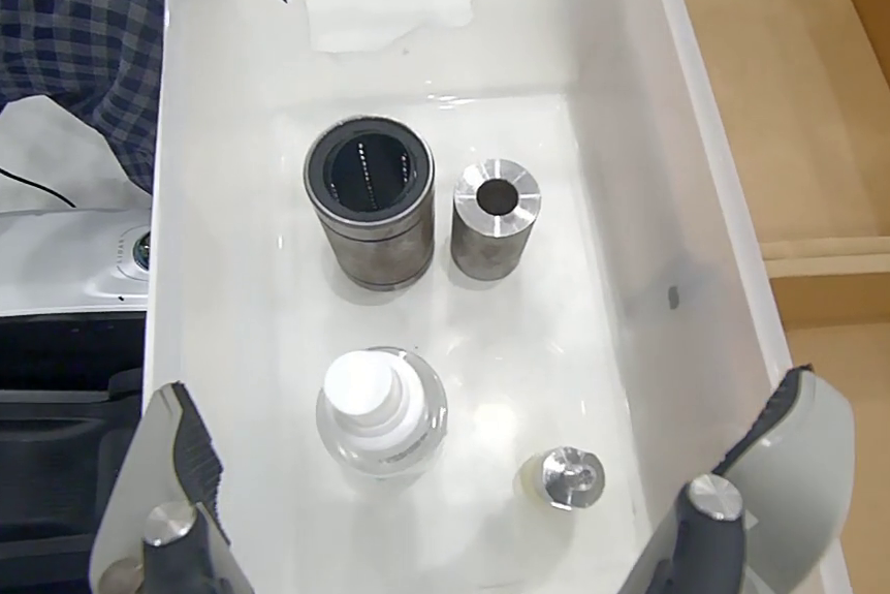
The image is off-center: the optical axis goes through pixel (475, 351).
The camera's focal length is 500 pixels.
Give the 3D coordinates of the bottle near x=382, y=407 relative to the camera origin, in inches, with the axis convention x right, y forward, z up.
-0.7, 4.3, -0.5
What is the position of the smaller metal bushing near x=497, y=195 expressed in the camera frame? Axes: x right, y forward, z up. Answer in inches.
0.7, 8.4, 2.7
